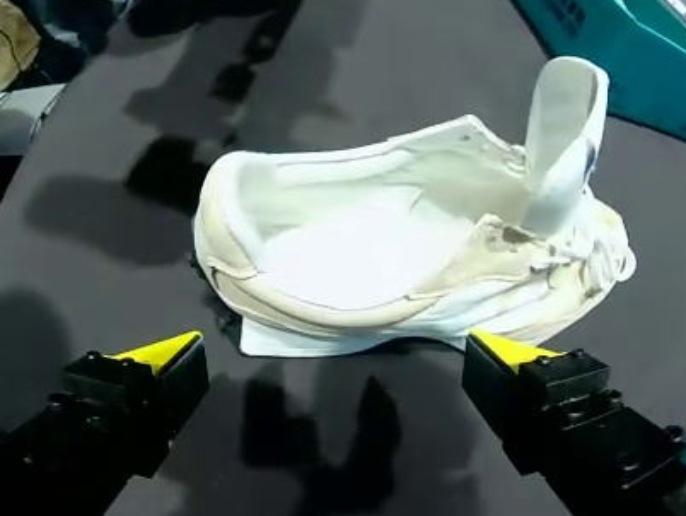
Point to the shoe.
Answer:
(396,245)

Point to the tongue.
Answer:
(565, 142)

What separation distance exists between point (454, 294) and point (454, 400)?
101mm

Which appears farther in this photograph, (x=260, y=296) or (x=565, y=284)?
(x=565, y=284)

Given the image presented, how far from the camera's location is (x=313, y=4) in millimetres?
376

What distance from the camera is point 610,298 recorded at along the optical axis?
24.7 centimetres

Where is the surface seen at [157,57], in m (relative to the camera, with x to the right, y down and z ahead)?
(-0.205, -0.213, 0.314)

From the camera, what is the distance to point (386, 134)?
293 mm

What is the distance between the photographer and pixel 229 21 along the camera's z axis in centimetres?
34.8

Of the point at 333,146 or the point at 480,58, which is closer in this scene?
the point at 333,146

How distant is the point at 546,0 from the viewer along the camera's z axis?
14.57 inches

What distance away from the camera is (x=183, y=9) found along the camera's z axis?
0.358 meters

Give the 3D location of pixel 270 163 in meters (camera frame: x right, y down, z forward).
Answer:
(-0.031, -0.040, 0.148)

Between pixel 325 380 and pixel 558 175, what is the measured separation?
0.554 ft

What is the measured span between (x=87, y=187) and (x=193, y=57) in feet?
0.591

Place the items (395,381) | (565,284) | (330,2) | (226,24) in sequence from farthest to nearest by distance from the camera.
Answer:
(330,2) > (226,24) > (395,381) > (565,284)

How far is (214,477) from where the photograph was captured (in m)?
0.179

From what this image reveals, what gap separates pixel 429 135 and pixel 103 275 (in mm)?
231

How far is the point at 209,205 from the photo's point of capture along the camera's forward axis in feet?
0.411
